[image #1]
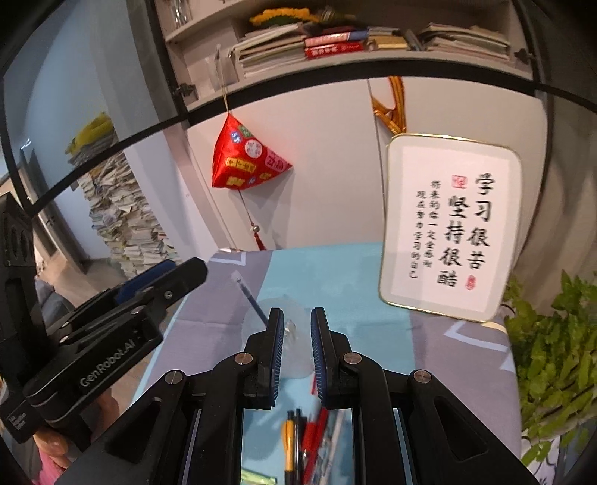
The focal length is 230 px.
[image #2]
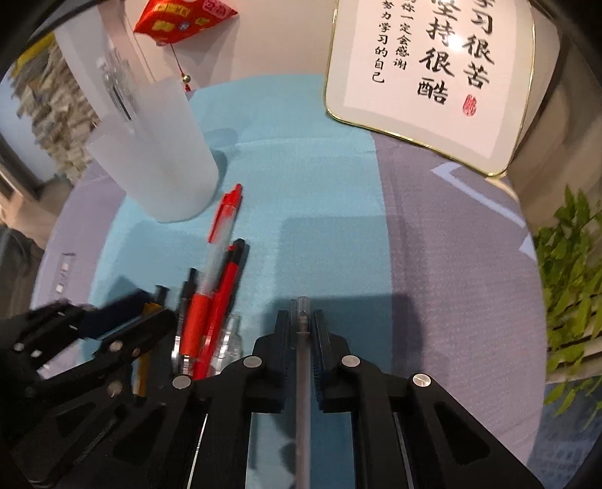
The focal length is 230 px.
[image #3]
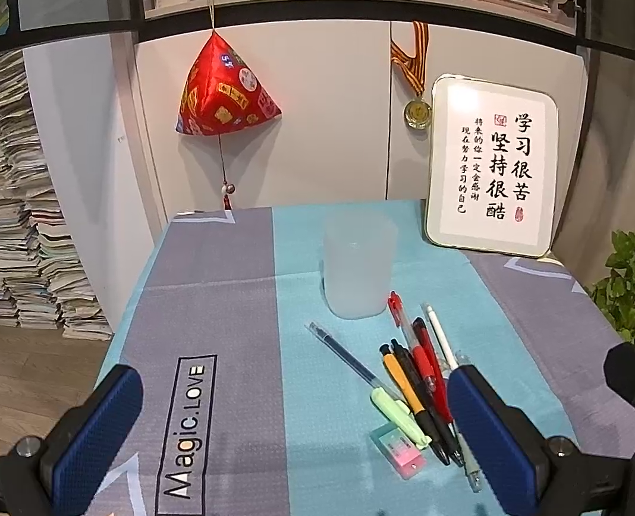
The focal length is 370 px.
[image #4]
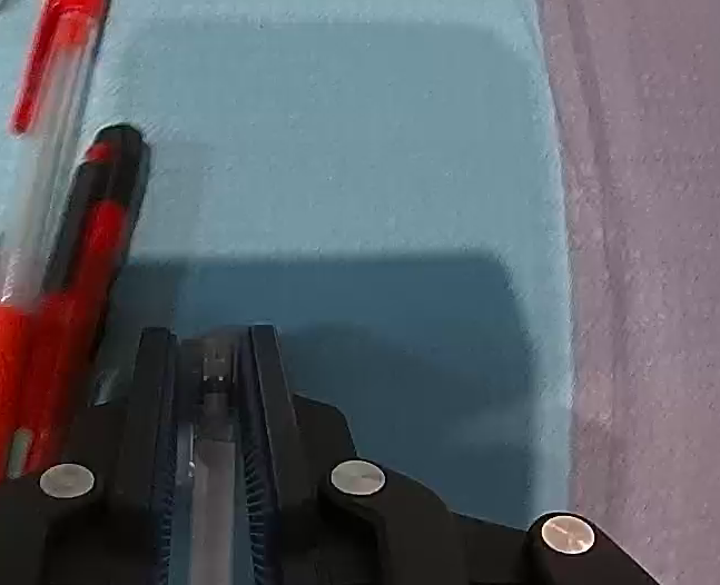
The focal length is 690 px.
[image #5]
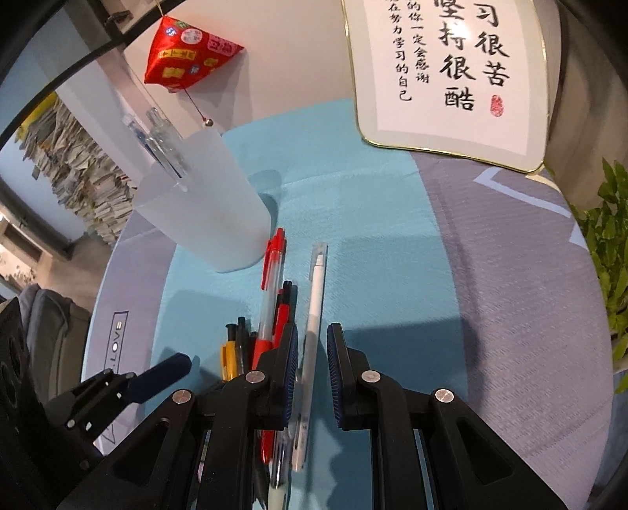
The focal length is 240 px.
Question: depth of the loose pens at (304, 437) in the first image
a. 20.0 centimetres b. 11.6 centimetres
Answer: a. 20.0 centimetres

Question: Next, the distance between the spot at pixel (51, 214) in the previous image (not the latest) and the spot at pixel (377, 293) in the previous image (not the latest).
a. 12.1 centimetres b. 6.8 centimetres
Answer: b. 6.8 centimetres

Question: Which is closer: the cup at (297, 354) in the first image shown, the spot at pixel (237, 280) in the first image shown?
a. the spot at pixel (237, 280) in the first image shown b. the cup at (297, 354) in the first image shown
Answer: b. the cup at (297, 354) in the first image shown

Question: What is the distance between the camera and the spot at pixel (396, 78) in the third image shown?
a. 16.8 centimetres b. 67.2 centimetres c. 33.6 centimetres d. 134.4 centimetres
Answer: b. 67.2 centimetres

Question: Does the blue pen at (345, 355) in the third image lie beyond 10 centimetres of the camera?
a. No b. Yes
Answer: b. Yes

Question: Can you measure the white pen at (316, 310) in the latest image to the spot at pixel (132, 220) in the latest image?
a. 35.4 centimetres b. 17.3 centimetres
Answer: a. 35.4 centimetres

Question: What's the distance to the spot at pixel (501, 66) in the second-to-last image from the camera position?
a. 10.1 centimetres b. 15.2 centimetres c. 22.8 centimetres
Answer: b. 15.2 centimetres

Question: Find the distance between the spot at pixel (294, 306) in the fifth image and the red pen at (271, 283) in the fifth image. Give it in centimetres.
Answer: 2.4 centimetres.

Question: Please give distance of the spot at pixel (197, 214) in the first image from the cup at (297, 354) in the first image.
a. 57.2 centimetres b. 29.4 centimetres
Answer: a. 57.2 centimetres

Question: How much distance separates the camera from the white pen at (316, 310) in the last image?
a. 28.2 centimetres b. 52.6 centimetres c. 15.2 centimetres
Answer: c. 15.2 centimetres

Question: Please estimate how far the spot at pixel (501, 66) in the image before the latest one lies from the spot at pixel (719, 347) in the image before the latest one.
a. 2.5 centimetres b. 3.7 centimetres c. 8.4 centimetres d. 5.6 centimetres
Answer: c. 8.4 centimetres

